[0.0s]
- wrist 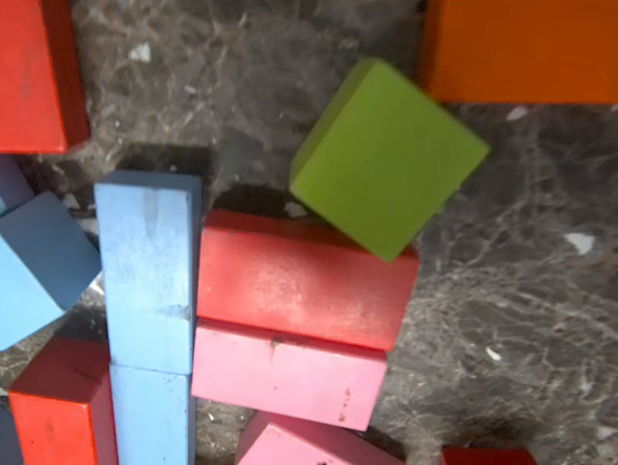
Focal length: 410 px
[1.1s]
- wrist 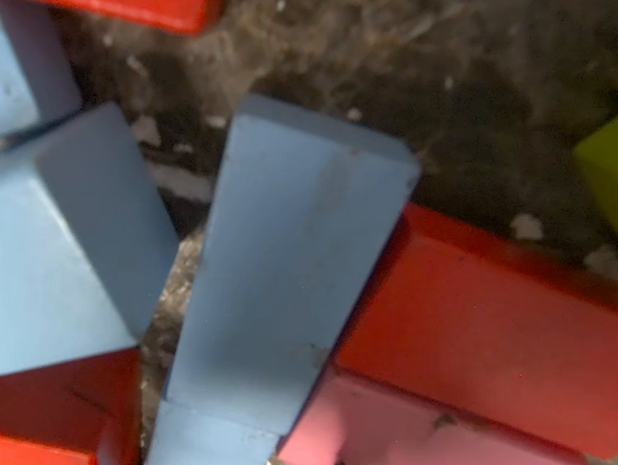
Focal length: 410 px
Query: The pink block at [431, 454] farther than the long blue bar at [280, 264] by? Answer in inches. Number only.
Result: 0.9
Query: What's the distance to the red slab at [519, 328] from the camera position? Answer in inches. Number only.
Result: 3.0
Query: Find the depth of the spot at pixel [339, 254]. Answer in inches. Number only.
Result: 2.7
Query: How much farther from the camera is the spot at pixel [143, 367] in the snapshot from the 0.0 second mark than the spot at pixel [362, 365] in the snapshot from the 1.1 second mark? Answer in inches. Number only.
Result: 1.9
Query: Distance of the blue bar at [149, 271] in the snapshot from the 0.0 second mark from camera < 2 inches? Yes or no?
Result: no
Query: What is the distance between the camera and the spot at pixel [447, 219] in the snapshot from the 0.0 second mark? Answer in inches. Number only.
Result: 5.1
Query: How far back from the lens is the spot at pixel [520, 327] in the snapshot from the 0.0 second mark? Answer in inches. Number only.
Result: 5.6
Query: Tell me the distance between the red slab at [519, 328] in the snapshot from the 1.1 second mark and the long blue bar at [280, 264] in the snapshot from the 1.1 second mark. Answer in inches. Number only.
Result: 1.6
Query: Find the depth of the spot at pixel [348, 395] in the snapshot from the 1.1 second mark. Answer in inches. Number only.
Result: 3.3
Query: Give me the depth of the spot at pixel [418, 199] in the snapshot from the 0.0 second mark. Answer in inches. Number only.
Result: 3.7
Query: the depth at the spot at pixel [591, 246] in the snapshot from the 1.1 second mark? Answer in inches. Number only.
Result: 3.5
